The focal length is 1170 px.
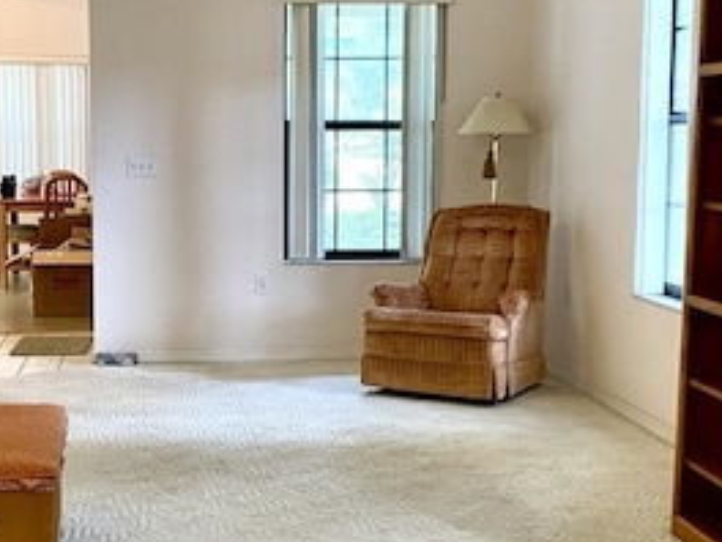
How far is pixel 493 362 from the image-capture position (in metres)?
5.67

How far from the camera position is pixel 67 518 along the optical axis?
12.7 ft

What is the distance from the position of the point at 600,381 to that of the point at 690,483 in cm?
196

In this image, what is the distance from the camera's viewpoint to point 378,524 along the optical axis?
3.96m

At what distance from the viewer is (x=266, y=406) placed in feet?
18.4

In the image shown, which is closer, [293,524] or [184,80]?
[293,524]

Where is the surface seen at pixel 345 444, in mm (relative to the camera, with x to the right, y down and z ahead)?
(-69, 731, 4966)

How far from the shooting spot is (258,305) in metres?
6.75

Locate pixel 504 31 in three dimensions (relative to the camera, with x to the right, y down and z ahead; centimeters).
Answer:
(80, -136, 679)

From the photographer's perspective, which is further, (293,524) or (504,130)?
(504,130)

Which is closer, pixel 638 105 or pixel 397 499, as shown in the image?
pixel 397 499

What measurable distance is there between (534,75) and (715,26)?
10.3 feet

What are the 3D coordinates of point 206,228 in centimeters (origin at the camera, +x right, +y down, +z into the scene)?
(-88, -24, 664)

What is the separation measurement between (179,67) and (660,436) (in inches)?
127

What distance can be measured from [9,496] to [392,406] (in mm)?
2910

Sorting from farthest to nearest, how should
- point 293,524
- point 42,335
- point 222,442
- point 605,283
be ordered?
point 42,335 → point 605,283 → point 222,442 → point 293,524

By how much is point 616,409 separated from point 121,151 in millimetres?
2977

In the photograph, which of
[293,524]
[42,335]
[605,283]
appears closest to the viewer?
[293,524]

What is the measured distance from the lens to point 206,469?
14.9 feet

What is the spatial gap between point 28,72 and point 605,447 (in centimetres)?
840

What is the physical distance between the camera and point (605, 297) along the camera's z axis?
5843 millimetres

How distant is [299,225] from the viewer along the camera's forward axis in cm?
678

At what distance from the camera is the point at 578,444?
16.7 feet
